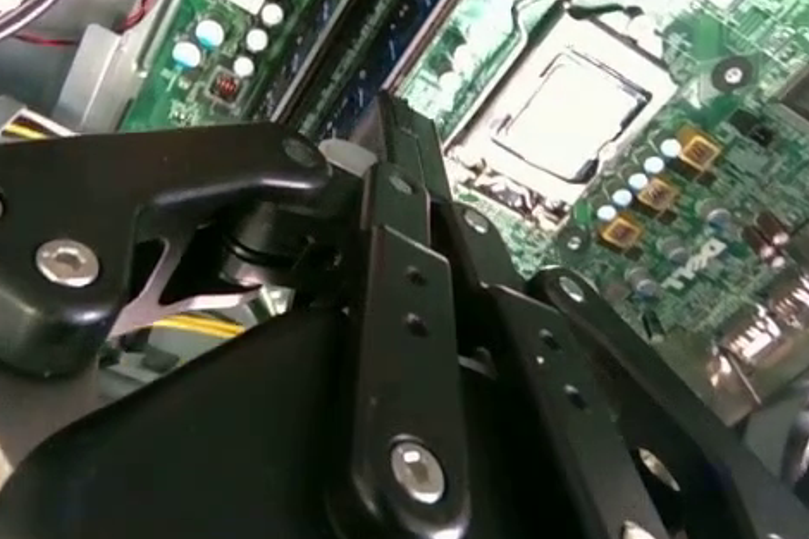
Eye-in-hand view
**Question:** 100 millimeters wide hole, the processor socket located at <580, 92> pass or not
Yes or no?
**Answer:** yes

